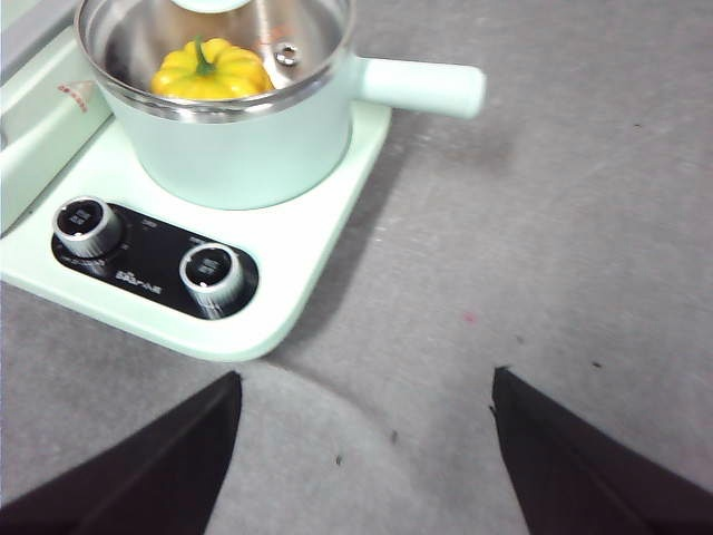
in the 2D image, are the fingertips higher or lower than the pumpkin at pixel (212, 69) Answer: Lower.
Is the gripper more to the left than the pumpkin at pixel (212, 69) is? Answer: No.
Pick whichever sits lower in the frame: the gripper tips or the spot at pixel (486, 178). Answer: The gripper tips.
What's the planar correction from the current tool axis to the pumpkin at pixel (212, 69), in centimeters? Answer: Left 9.8 cm and up 7.2 cm.
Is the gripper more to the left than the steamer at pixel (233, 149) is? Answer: No.
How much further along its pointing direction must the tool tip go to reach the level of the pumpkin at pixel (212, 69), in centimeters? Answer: Approx. 24.0 cm.
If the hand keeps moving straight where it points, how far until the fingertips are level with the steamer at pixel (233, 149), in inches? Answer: Approx. 7.1 in.
